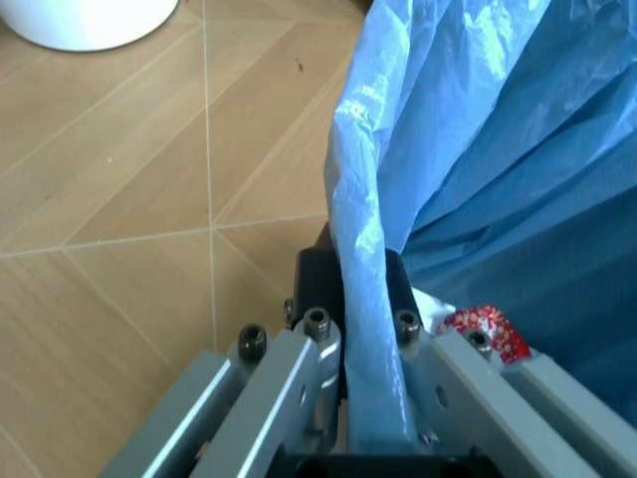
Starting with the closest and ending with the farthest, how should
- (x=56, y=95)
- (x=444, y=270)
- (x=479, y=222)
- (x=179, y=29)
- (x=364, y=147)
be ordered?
1. (x=364, y=147)
2. (x=479, y=222)
3. (x=444, y=270)
4. (x=56, y=95)
5. (x=179, y=29)

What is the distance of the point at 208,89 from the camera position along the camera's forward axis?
1.983 feet

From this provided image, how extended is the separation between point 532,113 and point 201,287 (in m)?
0.405

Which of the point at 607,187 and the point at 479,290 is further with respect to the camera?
the point at 479,290

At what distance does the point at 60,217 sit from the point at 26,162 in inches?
4.04

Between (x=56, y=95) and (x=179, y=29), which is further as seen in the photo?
(x=179, y=29)

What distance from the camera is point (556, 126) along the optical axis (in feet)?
0.534

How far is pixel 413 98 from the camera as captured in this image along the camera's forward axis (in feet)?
0.509

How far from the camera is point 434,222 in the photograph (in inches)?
8.31

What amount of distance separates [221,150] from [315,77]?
0.236 meters

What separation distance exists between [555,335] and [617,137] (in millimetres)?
88

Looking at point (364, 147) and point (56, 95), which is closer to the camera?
point (364, 147)

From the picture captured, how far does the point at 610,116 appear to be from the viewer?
152mm

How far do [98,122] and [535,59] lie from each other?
616 millimetres

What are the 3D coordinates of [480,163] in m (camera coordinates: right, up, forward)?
(0.095, 0.034, 0.184)

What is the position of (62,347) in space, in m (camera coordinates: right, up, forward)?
(-0.314, -0.097, 0.394)

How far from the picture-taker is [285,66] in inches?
25.97

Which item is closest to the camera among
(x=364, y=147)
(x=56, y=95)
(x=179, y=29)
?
(x=364, y=147)

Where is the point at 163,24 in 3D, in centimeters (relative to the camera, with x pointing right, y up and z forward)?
(-31.6, 34.0, 66.2)

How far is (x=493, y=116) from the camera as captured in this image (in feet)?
0.572

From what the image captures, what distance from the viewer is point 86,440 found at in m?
0.358

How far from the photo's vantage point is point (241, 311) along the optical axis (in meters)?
0.442

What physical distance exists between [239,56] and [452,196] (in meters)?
0.578
